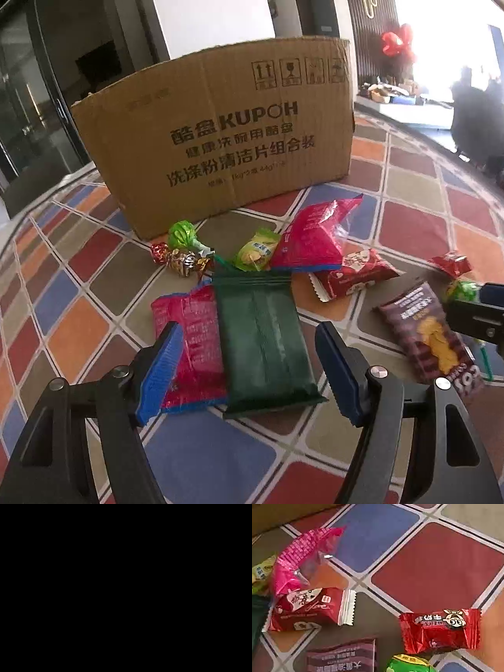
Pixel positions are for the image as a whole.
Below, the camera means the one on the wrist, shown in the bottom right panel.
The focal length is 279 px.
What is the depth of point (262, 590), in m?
0.20
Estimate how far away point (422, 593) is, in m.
0.17
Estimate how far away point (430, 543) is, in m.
0.18
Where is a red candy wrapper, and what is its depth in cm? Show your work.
Position in the image: (439, 630)
Opposite edges: (401, 634), (479, 628)
Span in the image = sqrt((479 - 401)^2 + (634 - 628)^2) = 78 px
True span: about 3.9 cm
Distance = focal length * true span / span in the image = 279 * 3.9 / 78 = 13.9 cm
